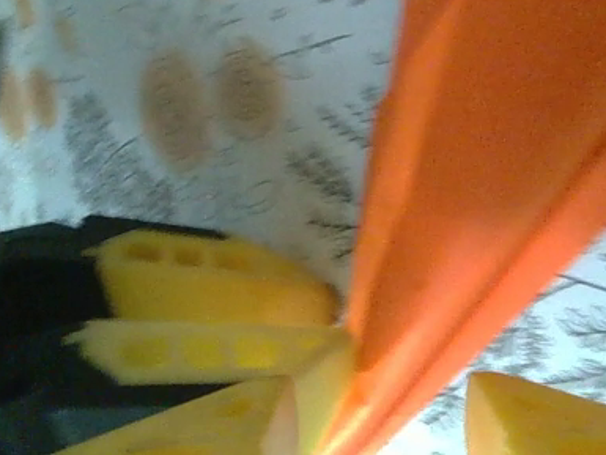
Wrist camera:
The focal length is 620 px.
The distance between the camera and the spot at pixel column 180, row 384 comes out to 125 millimetres.
Relative to the camera, the spot at pixel column 410, row 312 sits at a depth of 142 millimetres.
Relative to the camera, the spot at pixel column 496, row 342 sits at a depth of 139 millimetres.
In this photo, of the spot at pixel column 575, row 0 and the spot at pixel column 227, row 96, the more distant one is the spot at pixel column 227, row 96.
The spot at pixel column 29, row 307 sits 158 millimetres from the camera.
From where the picture was taken, the spot at pixel column 173, row 243 is about 173 millimetres away.
The spot at pixel column 410, row 312 and the spot at pixel column 227, row 96 are 88 millimetres apart.
